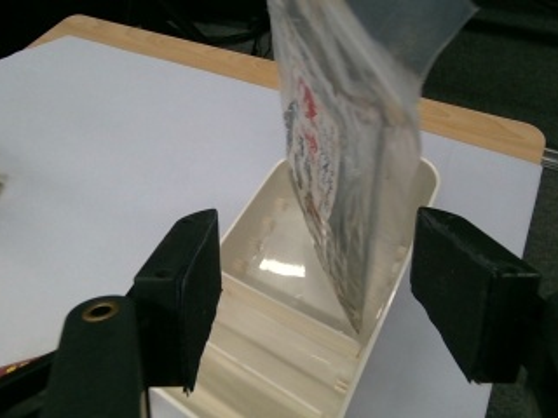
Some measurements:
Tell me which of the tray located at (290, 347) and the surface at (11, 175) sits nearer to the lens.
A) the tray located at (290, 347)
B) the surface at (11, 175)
A)
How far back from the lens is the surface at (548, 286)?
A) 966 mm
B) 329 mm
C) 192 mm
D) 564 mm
A)
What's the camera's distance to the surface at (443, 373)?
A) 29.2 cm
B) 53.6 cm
A)
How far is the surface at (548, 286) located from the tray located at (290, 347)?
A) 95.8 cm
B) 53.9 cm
A)
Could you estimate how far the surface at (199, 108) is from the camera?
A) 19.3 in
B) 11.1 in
A)
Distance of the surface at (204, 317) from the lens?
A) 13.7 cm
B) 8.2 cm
B)
